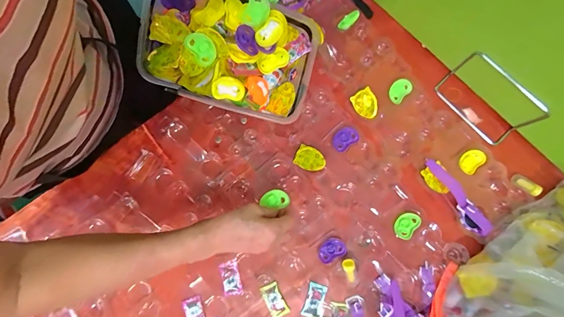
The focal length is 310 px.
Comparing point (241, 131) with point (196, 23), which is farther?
point (241, 131)

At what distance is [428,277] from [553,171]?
301mm

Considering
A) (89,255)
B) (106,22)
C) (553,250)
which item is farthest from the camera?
(553,250)

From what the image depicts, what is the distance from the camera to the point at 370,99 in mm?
539

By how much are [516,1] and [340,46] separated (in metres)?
0.265

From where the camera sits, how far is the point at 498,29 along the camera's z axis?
1.535 ft

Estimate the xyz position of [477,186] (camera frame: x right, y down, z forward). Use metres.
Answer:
(0.337, 0.049, 0.526)

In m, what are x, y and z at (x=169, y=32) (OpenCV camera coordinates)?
(-0.153, -0.171, 0.414)

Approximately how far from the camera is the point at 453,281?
0.475m

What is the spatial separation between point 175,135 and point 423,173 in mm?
438

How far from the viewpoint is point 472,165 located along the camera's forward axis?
0.530 m

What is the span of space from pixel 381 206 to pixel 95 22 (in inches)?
19.70

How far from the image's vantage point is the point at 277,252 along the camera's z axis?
50.5cm

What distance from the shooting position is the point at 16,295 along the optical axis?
11.17 inches

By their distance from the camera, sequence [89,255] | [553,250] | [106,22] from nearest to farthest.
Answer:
[89,255] → [106,22] → [553,250]

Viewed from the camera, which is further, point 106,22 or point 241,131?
point 241,131

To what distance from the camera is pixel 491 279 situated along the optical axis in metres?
0.441

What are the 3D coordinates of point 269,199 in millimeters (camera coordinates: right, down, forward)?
(-20, 63, 474)

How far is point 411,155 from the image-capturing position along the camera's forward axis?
53.5 centimetres

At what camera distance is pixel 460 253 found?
49.8 centimetres

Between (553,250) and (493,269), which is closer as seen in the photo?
(493,269)

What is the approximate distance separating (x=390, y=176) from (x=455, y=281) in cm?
18.6

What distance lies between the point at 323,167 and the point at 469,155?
258 millimetres
